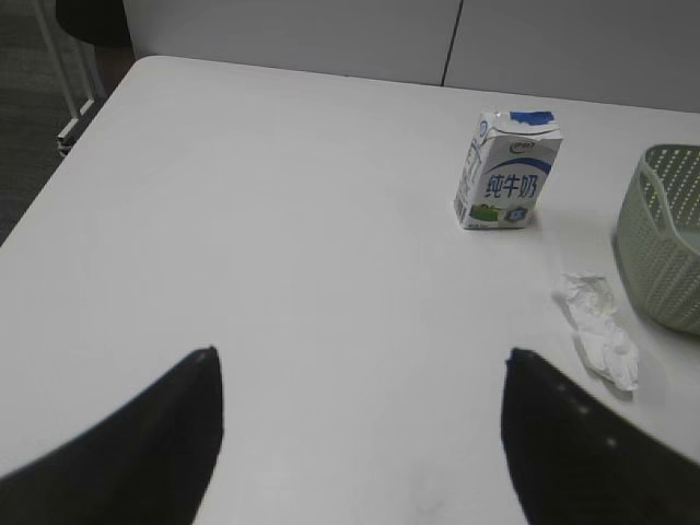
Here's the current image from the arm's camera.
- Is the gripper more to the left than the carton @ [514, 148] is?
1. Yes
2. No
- 1
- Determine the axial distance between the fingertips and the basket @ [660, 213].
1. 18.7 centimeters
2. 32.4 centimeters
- 2
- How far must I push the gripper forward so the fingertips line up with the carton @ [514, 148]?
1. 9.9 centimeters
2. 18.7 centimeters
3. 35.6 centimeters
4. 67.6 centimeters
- 3
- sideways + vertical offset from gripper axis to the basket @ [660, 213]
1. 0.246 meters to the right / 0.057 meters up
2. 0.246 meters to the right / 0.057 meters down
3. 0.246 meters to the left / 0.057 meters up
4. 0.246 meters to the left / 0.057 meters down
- 2
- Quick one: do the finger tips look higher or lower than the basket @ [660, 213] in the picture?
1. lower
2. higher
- 1
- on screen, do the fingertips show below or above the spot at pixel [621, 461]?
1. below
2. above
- 2
